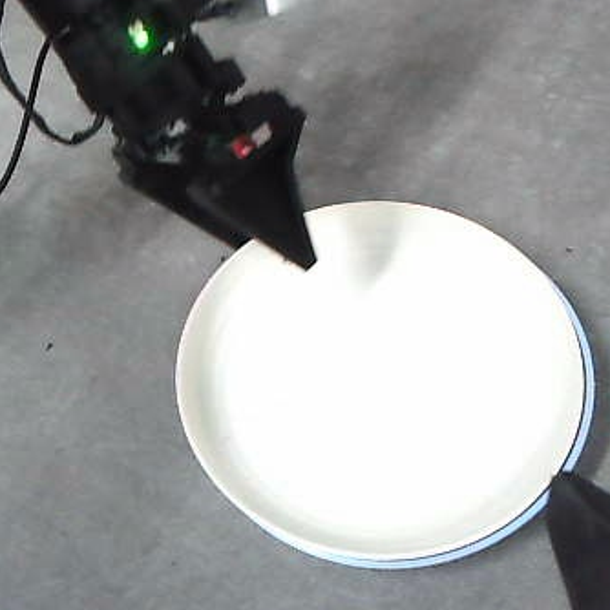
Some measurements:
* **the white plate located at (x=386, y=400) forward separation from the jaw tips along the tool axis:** 281 millimetres
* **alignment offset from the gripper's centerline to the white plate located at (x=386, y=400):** 74 millimetres to the right; 133 millimetres down
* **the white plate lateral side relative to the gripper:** right
